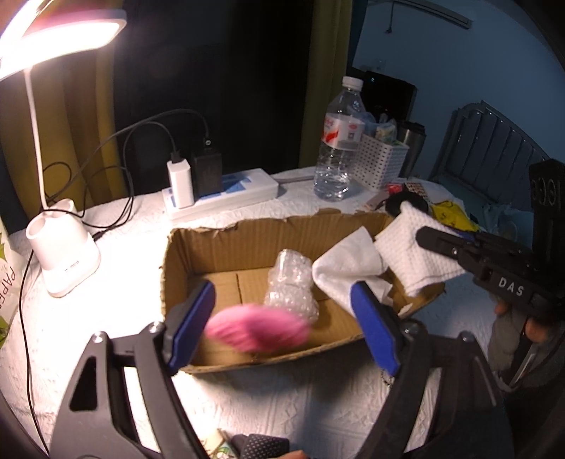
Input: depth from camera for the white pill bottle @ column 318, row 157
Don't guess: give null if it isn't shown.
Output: null
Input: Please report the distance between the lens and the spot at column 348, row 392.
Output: About 14.9 cm
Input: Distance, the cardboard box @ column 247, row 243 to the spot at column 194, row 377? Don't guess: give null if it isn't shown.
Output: About 14.3 cm
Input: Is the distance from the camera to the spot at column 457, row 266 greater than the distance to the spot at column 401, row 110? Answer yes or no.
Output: No
